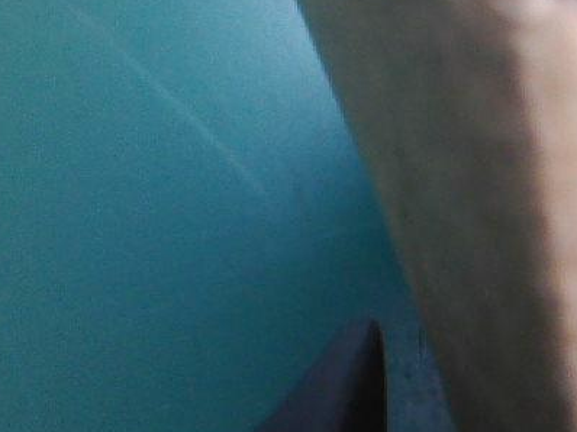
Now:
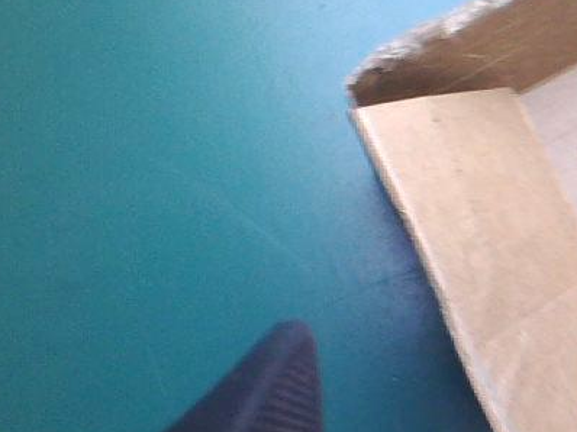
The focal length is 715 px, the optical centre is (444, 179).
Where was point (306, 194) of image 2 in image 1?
[267, 65]
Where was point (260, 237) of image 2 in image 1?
[180, 124]
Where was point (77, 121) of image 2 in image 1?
out of view
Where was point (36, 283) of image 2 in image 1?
out of view
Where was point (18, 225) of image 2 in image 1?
out of view
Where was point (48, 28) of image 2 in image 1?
out of view
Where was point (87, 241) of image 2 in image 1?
out of view
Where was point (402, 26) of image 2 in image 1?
out of view
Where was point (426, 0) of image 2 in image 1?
out of view
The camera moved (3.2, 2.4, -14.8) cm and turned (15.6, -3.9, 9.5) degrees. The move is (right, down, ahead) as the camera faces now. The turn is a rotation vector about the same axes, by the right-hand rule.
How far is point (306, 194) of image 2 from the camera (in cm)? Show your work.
Same point in image 1: (267, 65)
Lens distortion: small
Without the rotation = (267, 65) rotated by (-15.6, 3.9, -9.5) degrees = (318, 287)
Disparity in y = 287 − 194 = 93 px
Pixels from centre = 287 − 179 = 108 px
Depth = (focal length × move down − pixels from centre × move ahead) / disparity = (715 × 2.4 − 108 × (-14.8)) / 93 = (1716 − (-1598.4)) / 93 = 3314.4 / 93 = 35.6 cm
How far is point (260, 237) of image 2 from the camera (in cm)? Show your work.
Same point in image 1: (180, 124)
Lens distortion: small
Without the rotation = (180, 124) rotated by (-15.6, 3.9, -9.5) degrees = (239, 360)
Disparity in y = 360 − 237 = 123 px
Pixels from centre = 360 − 179 = 181 px
Depth = (focal length × move down − pixels from centre × move ahead) / disparity = (715 × 2.4 − 181 × (-14.8)) / 123 = (1716 − (-2678.8)) / 123 = 4394.8 / 123 = 35.7 cm
